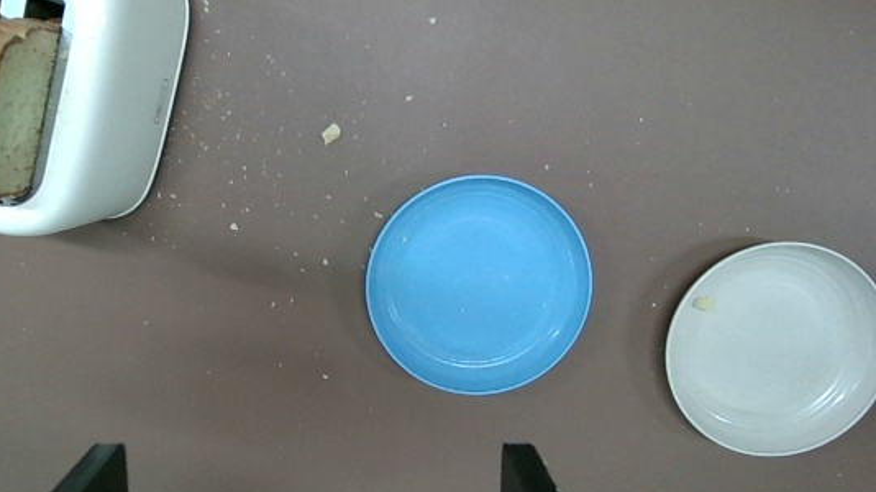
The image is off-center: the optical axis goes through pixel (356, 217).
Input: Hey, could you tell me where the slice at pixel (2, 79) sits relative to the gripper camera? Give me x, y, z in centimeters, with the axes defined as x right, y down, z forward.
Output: (-19.7, -7.7, 35.1)
